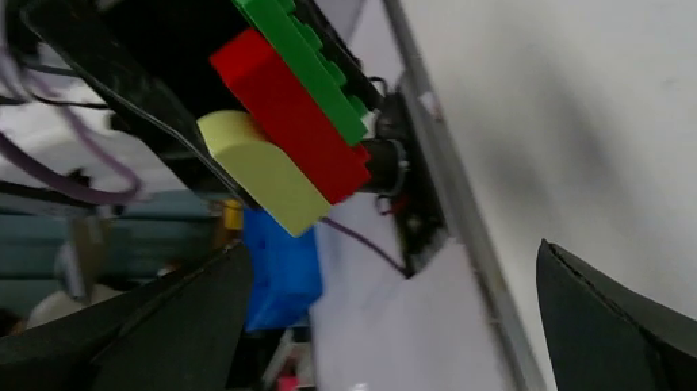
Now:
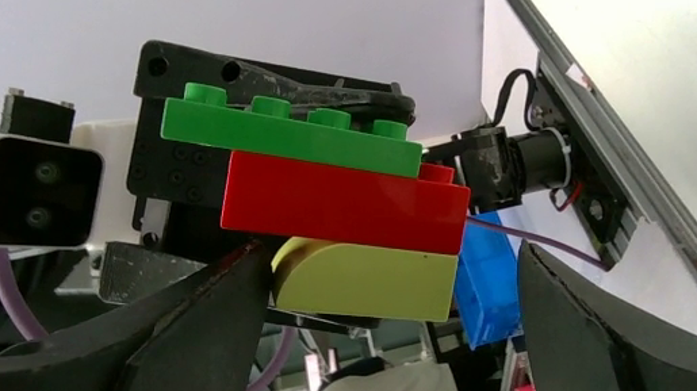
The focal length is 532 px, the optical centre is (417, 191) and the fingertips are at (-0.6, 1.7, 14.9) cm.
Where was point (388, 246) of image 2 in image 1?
[303, 172]
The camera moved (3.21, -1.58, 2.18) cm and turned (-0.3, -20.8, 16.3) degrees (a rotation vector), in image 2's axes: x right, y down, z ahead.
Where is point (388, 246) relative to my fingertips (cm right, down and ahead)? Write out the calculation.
Same point in image 1: (303, 172)
Lens distortion: small
Without the rotation = (303, 172) rotated by (0.3, 20.8, -16.3) degrees = (495, 174)
Disparity in x = 495 - 388 = 107 px
Pixels from centre = 495 - 417 = 78 px
Depth = (focal length * move right - pixels from centre * move ahead) / disparity = (532 * 3.21 - 78 * 2.18) / 107 = (1707.72 - 170.04) / 107 = 1537.68 / 107 = 14.4 cm
Right of the camera = (x - centre x) * depth / focal length = (388 - 417) * 14.4 / 532 = -0.8 cm
Down from the camera = (y - centre y) * depth / focal length = (246 - 191) * 14.4 / 532 = 1.5 cm
From the fingertips = (right, down, depth) - fingertips = (-0.8, 1.5, 14.4) - (-0.6, 1.7, 14.9) = (-0.2, -0.2, -0.5) cm
Is that point where the fingertips would close? yes
